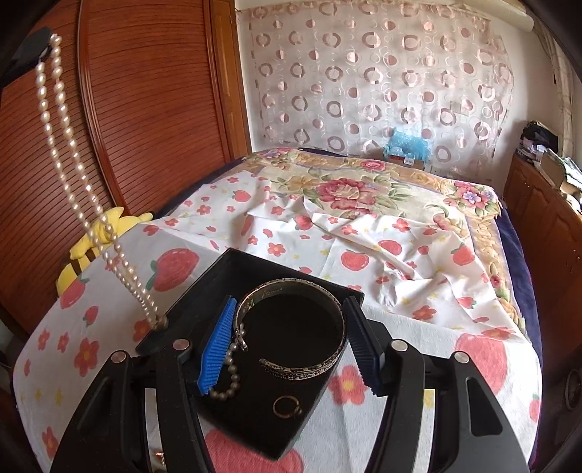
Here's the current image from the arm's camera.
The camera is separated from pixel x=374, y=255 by 24.0in.
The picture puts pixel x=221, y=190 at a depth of 35.4in.
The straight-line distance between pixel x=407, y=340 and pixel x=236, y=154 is 55.1in.
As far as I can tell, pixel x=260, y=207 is 31.0in from the camera.
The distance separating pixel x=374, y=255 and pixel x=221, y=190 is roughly 25.9in.
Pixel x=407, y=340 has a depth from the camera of 6.8in.
